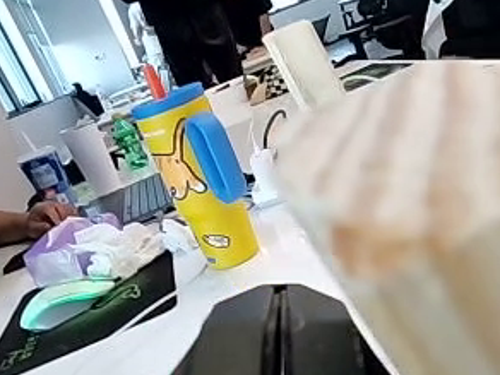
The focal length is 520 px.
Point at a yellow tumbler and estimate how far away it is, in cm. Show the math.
Pixel: (185, 137)
Edge pixels: (166, 96), (243, 260)
Size in pixels = √((243 - 166)² + (260 - 96)²) = 181 px
Actual size ≈ 20.1 cm
Distance = focal length · actual size / size in pixels = 520 · 20.1 / 181 = 57.7 cm
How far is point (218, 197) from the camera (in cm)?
57.8
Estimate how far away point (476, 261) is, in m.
0.067
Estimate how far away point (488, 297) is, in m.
0.067
